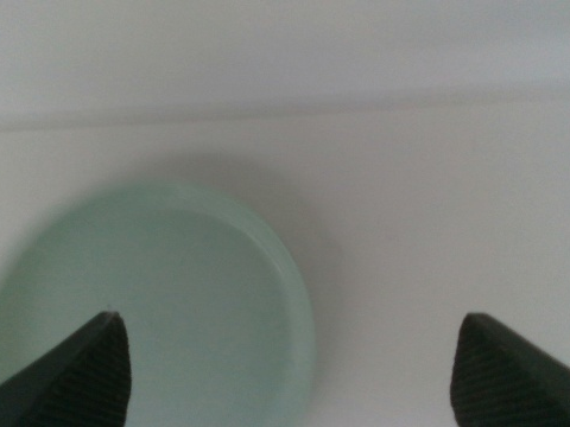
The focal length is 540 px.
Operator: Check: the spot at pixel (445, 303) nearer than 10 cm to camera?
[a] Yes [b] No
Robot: b
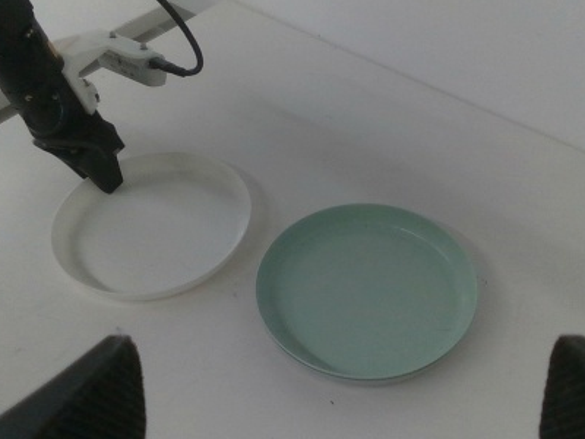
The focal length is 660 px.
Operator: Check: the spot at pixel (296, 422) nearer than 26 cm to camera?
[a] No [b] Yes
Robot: a
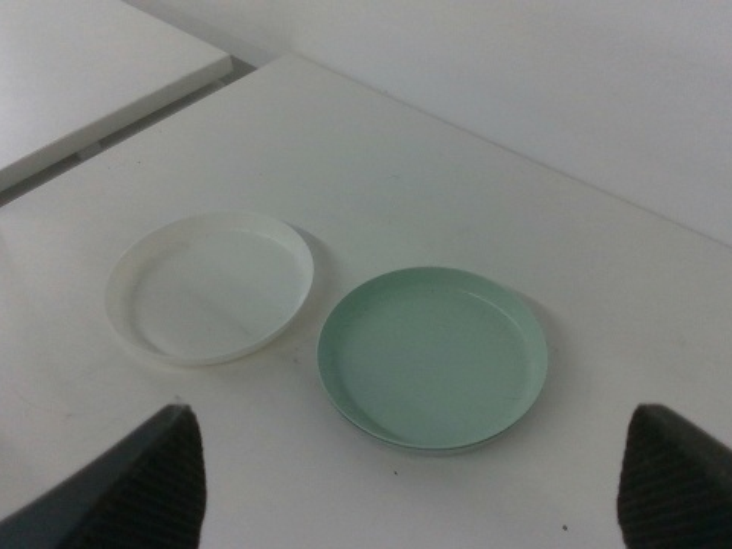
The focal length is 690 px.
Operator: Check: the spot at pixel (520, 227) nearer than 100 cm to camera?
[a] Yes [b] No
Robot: a
